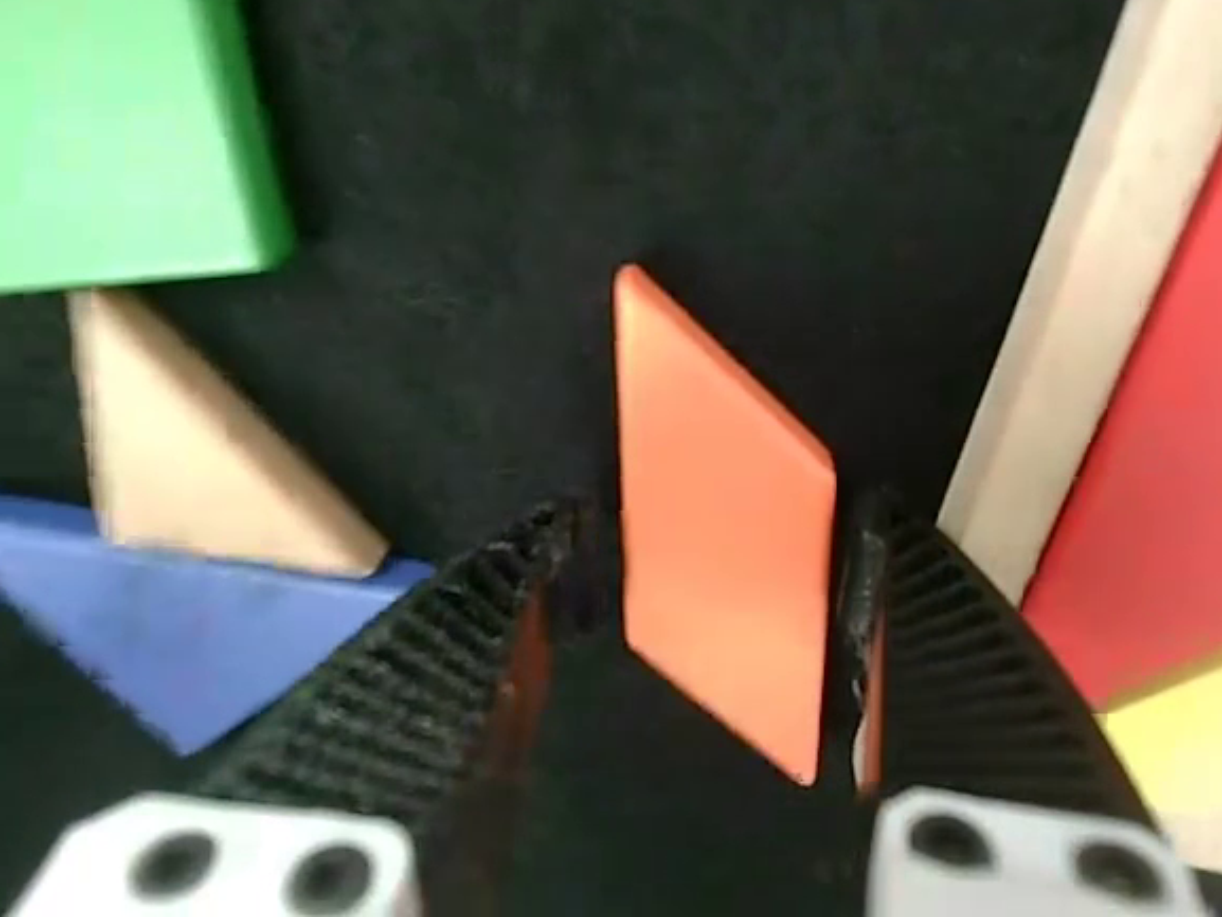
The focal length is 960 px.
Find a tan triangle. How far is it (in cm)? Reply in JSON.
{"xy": [191, 452], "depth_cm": 12.0}
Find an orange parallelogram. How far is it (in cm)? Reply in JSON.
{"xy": [719, 517], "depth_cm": 12.0}
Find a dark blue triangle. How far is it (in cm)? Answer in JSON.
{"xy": [162, 608], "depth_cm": 13.1}
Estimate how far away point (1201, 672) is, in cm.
12.5
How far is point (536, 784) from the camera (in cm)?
14.8
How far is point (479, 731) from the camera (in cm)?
9.0
